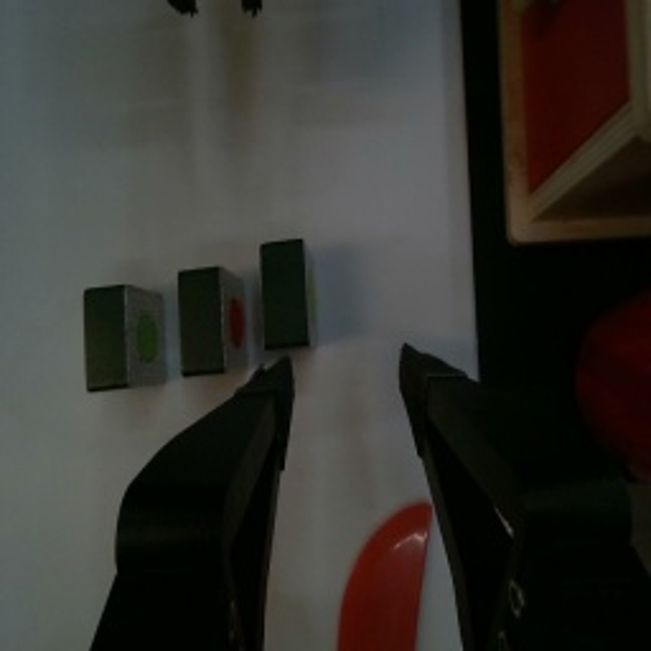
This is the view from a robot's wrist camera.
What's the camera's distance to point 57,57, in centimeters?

~22.3 centimeters

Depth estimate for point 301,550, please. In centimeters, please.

~20.4 centimeters

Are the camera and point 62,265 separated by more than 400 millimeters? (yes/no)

no

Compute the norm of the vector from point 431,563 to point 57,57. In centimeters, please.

~28.9 centimeters

